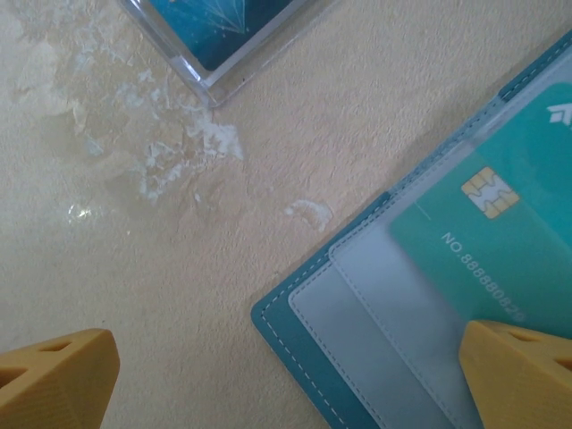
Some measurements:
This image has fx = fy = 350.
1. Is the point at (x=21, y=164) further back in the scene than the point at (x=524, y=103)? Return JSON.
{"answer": true}
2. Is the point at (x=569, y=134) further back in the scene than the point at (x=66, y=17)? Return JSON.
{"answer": false}
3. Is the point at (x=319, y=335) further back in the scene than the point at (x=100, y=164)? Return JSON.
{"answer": false}
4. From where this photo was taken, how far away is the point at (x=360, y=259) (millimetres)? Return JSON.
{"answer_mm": 105}
